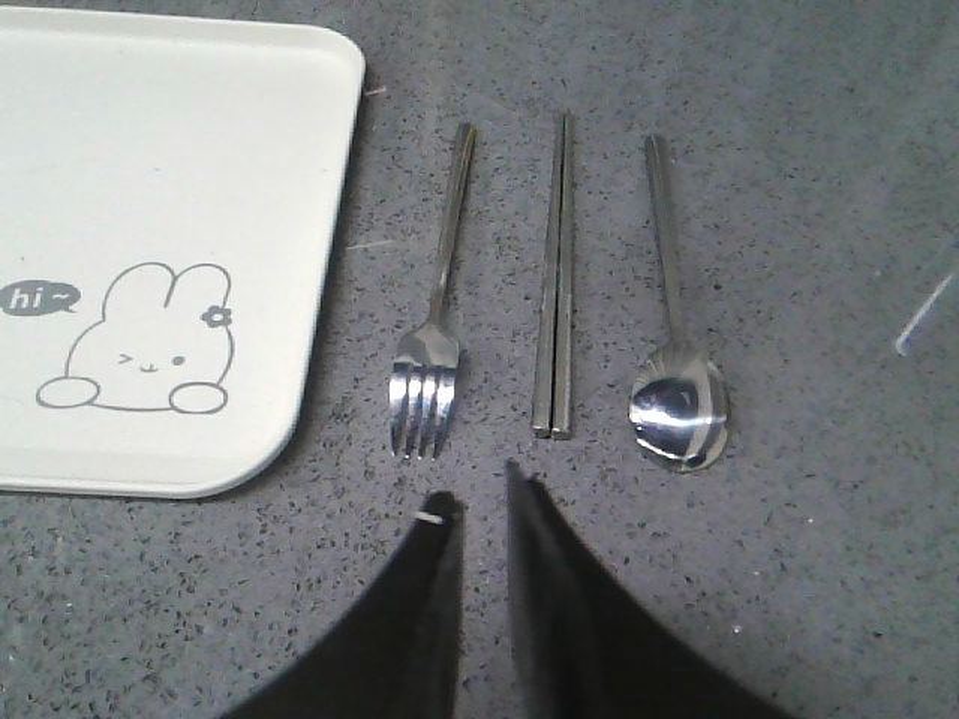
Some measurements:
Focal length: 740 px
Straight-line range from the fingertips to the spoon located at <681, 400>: 175 mm.
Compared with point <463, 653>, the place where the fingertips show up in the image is higher.
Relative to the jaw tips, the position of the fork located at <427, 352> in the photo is higher.
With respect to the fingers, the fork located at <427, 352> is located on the left.
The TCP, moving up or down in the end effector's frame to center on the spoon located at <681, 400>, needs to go 46 mm down.
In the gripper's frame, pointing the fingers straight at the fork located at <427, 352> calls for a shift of 22 mm left and 33 mm down.
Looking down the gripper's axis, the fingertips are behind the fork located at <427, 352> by 167 mm.
